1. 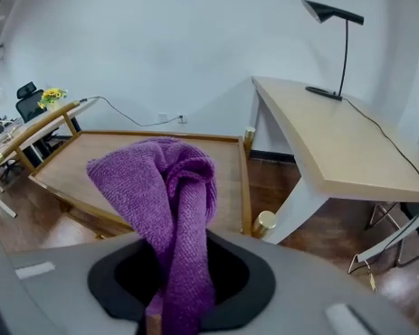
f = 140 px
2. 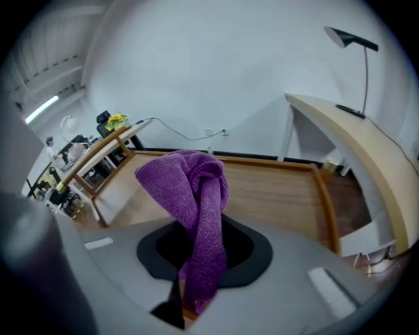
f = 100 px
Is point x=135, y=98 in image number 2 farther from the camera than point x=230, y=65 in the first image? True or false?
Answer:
True.
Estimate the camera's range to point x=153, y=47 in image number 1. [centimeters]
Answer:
75.0 cm.
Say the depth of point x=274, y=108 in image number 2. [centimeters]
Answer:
63.9 cm.
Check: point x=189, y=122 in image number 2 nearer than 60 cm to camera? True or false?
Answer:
False.
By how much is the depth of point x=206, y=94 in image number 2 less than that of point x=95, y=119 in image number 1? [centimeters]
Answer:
42.6 cm.
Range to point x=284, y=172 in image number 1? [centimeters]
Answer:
110.7 cm.
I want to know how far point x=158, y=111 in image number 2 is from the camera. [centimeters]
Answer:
112.3 cm.
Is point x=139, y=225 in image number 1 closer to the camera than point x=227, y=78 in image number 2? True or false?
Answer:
True.
